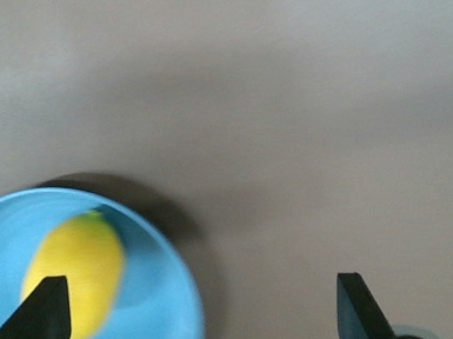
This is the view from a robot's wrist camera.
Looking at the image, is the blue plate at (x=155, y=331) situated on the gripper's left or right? left
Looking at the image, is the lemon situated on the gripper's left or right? left
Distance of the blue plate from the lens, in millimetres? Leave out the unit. 345
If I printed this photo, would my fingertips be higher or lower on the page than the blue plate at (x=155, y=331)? higher
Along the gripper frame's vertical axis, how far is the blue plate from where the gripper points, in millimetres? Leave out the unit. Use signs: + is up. -126
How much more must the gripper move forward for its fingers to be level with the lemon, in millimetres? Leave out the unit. 121
